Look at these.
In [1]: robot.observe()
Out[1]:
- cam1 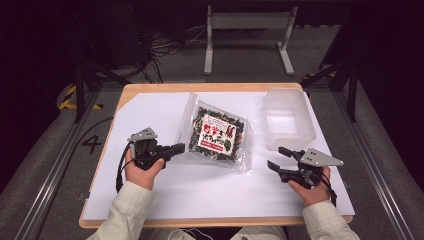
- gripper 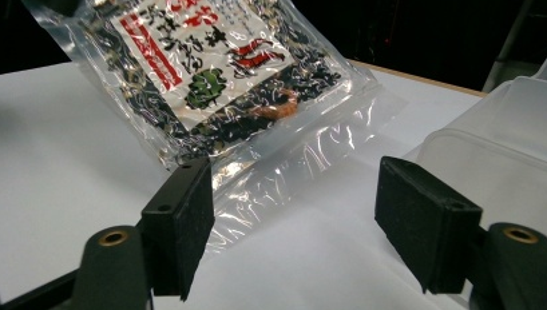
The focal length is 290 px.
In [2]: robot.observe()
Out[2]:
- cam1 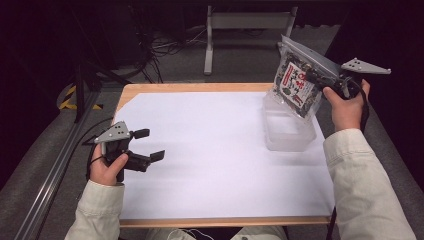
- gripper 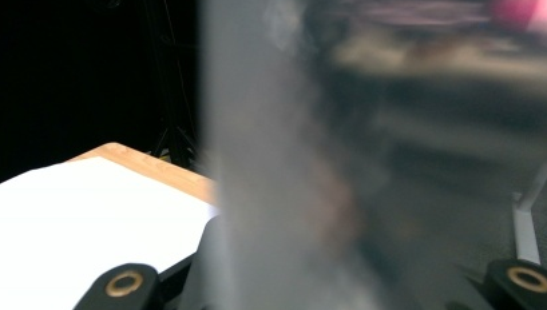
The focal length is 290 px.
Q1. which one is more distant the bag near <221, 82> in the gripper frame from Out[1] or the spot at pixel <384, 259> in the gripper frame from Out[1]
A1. the bag near <221, 82> in the gripper frame from Out[1]

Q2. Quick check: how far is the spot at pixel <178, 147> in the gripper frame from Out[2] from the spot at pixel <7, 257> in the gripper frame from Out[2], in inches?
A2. around 49.8 inches

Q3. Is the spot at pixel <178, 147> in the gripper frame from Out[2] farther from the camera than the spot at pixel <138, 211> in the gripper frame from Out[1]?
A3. yes

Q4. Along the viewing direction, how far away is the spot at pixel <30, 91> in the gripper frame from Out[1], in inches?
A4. around 14.9 inches

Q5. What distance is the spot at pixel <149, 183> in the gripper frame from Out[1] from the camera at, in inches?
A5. around 9.0 inches

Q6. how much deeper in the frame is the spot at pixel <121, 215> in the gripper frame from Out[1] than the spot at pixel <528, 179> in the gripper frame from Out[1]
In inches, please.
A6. around 4.1 inches

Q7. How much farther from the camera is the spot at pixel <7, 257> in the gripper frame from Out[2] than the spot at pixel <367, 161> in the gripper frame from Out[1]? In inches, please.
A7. 5.1 inches

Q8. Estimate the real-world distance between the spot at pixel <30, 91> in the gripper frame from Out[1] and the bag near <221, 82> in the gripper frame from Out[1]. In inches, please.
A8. around 12.7 inches

